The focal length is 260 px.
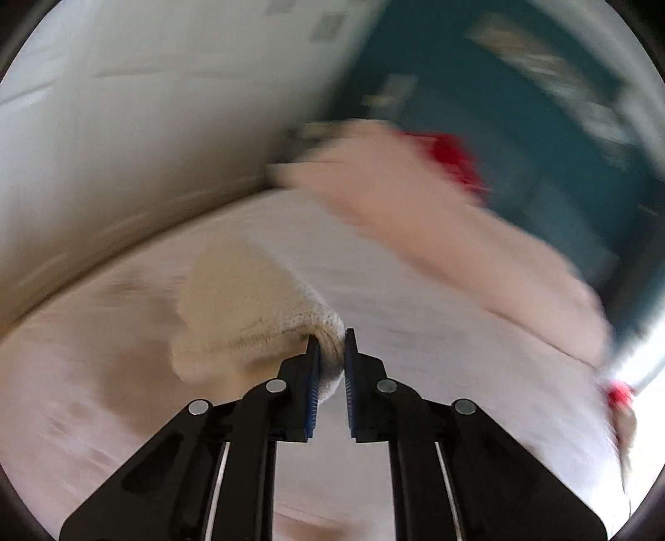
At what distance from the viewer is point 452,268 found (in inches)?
26.24

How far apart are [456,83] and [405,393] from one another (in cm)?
174.4

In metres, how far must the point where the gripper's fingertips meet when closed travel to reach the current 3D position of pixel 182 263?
0.281

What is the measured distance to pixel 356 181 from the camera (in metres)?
0.665

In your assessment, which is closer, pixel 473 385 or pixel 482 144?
pixel 473 385

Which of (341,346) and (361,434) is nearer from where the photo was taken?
(361,434)

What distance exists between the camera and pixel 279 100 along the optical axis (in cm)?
112.7

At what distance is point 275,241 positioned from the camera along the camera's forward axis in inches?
17.68

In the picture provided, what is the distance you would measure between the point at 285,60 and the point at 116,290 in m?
1.324

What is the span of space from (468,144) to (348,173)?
1073mm

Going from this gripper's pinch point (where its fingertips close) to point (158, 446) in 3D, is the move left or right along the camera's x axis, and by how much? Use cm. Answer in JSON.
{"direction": "left", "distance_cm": 4.7}

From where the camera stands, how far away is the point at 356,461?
0.216 m

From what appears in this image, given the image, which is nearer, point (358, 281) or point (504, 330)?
point (358, 281)

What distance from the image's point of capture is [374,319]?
405 millimetres

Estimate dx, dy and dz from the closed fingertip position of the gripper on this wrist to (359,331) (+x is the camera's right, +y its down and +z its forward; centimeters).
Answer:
(4.0, 5.0, 23.8)

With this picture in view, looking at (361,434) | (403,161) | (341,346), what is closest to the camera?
(361,434)

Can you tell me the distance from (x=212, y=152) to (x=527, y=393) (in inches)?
59.23

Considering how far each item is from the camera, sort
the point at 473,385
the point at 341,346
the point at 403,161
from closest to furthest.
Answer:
1. the point at 341,346
2. the point at 473,385
3. the point at 403,161

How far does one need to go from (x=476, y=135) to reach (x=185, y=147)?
61.58 inches

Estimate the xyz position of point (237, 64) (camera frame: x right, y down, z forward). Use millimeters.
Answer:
(-416, -918, 771)

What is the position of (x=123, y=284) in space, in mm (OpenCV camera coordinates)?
(-257, 12, 234)

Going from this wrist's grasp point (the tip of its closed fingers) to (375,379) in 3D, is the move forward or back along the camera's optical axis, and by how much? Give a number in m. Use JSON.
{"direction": "back", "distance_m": 0.048}

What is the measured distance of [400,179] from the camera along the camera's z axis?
67.3cm

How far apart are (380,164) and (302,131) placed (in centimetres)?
92.6

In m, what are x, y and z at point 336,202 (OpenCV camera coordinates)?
(0.008, -0.198, 0.681)

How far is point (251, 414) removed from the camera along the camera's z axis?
61mm

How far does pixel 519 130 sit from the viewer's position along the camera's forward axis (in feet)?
3.491
